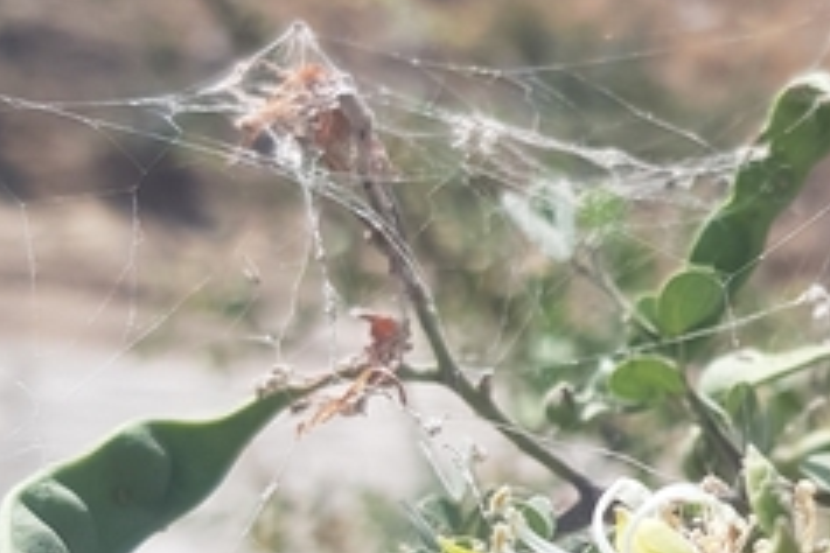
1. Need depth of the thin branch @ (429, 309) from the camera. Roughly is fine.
36 centimetres
